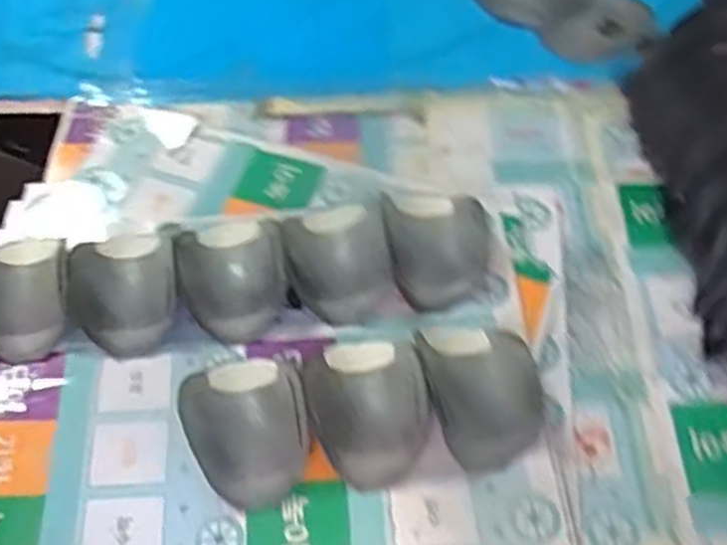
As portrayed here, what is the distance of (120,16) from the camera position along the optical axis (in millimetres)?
1088

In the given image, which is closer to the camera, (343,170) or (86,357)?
(86,357)

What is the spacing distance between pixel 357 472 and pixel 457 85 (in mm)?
554

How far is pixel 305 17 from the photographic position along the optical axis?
1075 mm

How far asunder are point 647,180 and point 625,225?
2.87 inches

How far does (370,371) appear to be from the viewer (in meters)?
0.73

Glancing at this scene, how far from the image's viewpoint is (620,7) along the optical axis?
1.09 metres

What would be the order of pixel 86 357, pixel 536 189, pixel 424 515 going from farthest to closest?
pixel 536 189
pixel 86 357
pixel 424 515

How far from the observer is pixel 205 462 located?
2.236 feet

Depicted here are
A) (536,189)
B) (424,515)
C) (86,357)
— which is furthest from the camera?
(536,189)

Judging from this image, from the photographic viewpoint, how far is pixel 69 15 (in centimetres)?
108.8

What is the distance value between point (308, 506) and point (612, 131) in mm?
564

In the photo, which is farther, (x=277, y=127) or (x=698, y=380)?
(x=277, y=127)

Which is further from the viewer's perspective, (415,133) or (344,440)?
(415,133)

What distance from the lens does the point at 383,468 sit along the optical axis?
0.68m

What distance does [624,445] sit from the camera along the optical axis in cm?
71.3

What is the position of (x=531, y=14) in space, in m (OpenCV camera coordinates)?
(0.221, -0.342, 1.098)

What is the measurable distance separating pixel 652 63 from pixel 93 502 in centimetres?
72.7

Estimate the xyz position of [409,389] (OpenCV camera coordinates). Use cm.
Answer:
(4.0, 10.4, 70.5)

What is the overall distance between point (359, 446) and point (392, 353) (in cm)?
9.4

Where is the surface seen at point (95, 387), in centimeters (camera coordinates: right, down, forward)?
(-25.3, 10.8, 72.9)

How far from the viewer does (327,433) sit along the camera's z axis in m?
0.69

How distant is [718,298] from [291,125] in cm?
50.0
